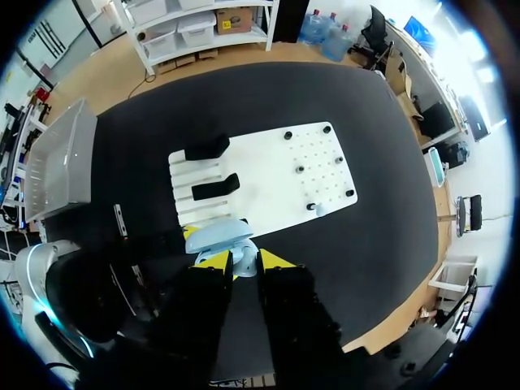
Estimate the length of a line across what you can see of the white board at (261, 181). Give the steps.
Physical size: about 15.5 cm
Opposite edges: (249, 134), (274, 230)
Size in pixels = sqrt((274 - 249)^2 + (230 - 134)^2) = 99 px
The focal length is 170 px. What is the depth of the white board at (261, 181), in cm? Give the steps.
Depth = focal length * physical size / size in pixels = 170 * 15.5 / 99 = 26.6 cm
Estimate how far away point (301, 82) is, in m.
0.306
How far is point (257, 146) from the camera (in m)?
0.266
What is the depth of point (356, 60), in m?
1.297
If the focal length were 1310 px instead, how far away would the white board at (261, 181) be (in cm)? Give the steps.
Depth = focal length * physical size / size in pixels = 1310 * 15.5 / 99 = 205.1 cm
